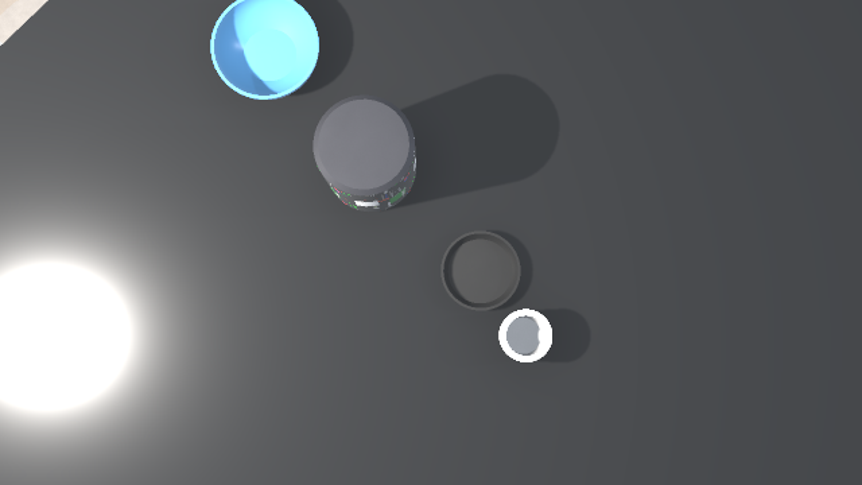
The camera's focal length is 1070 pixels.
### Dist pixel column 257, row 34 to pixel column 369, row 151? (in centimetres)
Roughly 18.7 cm

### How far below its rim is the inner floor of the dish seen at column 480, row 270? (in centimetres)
Roughly 0.8 cm

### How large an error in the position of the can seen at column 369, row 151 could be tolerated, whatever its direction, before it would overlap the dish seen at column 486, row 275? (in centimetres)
Roughly 5.4 cm

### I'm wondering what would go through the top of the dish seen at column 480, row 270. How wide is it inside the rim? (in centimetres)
Roughly 6.0 cm

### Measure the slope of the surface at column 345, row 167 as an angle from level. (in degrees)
Roughly 0 degrees

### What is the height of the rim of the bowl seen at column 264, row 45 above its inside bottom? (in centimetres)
Roughly 2.9 cm

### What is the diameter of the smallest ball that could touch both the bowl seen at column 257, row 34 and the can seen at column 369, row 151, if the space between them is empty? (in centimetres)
Roughly 4.6 cm

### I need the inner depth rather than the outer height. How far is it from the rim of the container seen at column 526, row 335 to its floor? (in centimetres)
Roughly 2.6 cm

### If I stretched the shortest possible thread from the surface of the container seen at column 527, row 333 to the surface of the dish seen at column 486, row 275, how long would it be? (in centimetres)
Roughly 1.0 cm

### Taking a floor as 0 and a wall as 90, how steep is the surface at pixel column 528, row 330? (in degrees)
Roughly 1 degree

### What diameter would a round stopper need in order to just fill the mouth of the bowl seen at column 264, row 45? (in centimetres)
Roughly 8.2 cm

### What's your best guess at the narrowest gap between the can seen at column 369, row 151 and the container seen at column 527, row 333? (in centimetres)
Roughly 12.8 cm

